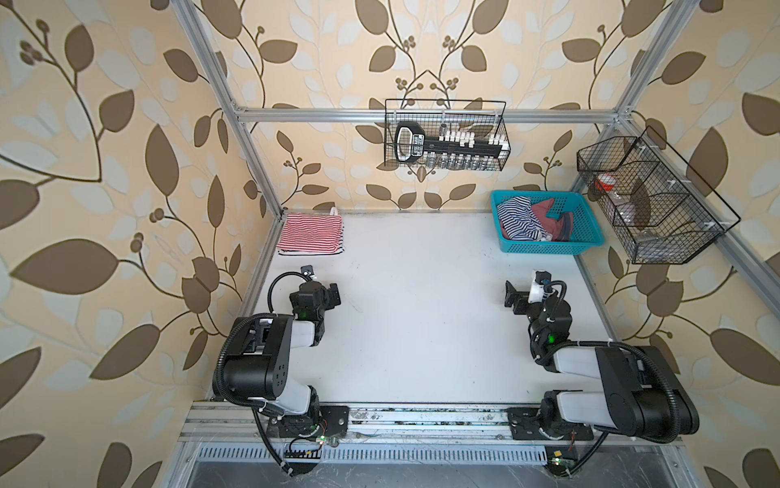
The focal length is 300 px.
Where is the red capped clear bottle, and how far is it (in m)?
(607, 181), 0.890 m
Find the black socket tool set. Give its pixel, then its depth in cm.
(449, 149), 85.3 cm
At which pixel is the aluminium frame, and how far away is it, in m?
(756, 271), 0.556 m
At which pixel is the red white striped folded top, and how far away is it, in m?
(301, 234), 1.120 m
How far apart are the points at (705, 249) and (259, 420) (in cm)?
110.9
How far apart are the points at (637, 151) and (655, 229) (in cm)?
23.3
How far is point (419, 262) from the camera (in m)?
1.067
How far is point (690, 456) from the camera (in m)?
0.718
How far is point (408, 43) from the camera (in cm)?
79.9
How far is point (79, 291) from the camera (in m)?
0.522
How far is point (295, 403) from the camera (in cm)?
59.9
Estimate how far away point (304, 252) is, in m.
1.077
